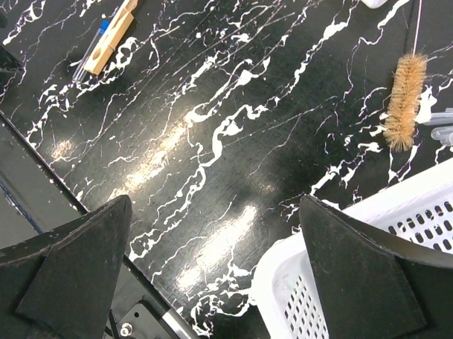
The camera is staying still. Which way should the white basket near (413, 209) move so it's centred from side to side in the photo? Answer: left
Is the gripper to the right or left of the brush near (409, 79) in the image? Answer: left
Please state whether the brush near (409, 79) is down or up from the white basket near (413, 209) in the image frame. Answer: up
